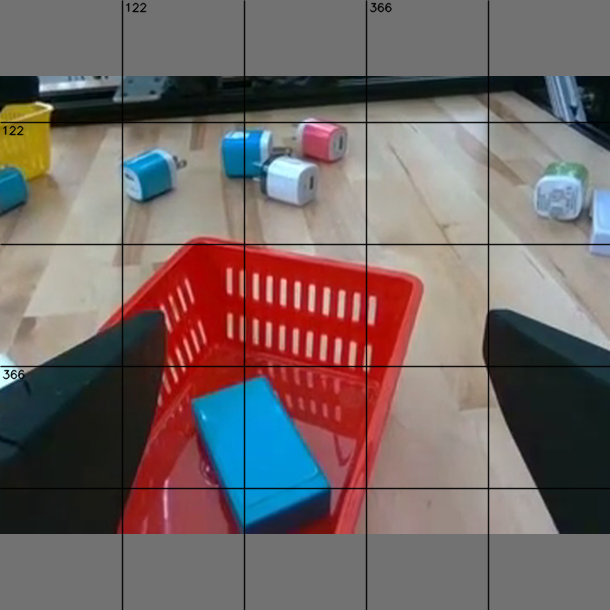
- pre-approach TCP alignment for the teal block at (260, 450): 17 mm left, 93 mm down
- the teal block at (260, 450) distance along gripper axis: 71 mm
